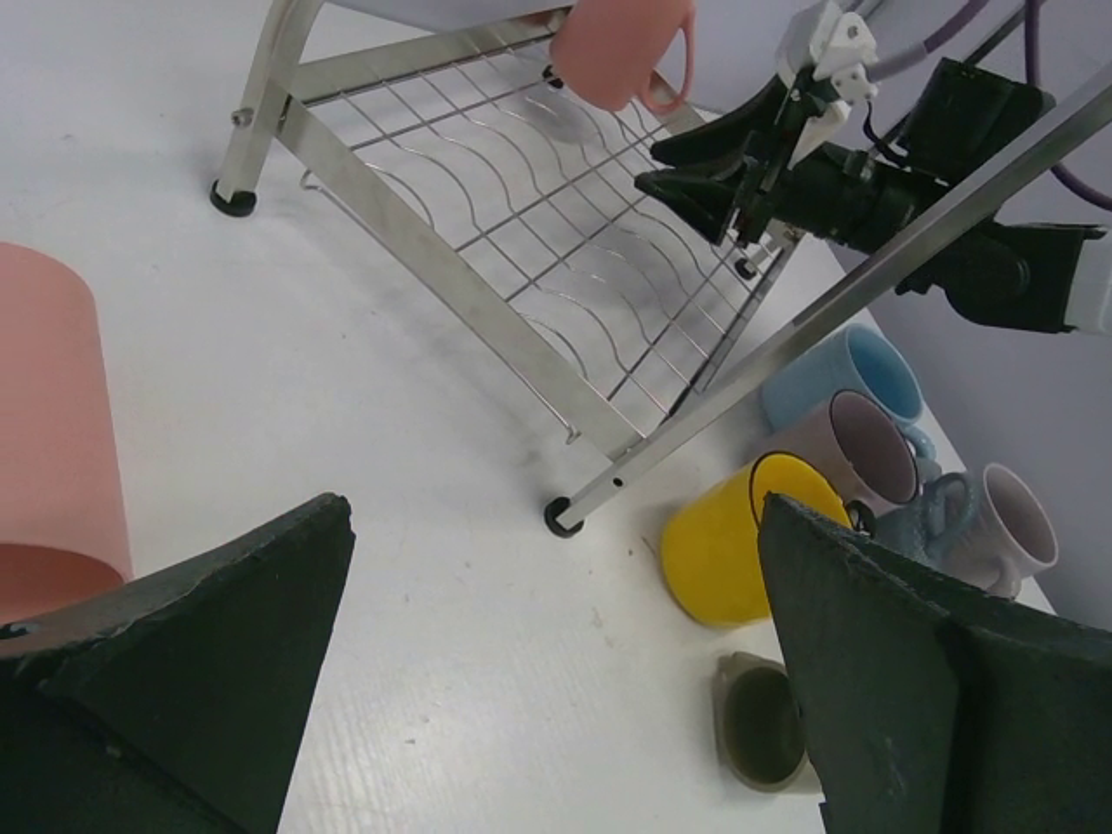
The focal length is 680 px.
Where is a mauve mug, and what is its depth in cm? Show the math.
Position in the image: (847, 438)
Edges: (798, 420), (918, 479)
Size in pixels = √((918 − 798)² + (479 − 420)²) = 134 px
Actual size ≈ 9.6 cm
Depth = focal length × actual size ÷ size in pixels = 680 × 9.6 ÷ 134 = 48.7 cm
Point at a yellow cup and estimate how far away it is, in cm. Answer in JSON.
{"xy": [708, 546], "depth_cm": 39.0}
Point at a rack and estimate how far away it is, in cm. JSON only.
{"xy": [489, 178], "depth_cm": 52.3}
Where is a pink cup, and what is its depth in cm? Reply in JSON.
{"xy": [612, 44], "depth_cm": 52.6}
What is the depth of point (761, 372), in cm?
28.8
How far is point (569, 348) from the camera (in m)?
0.474
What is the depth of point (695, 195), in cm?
48.2
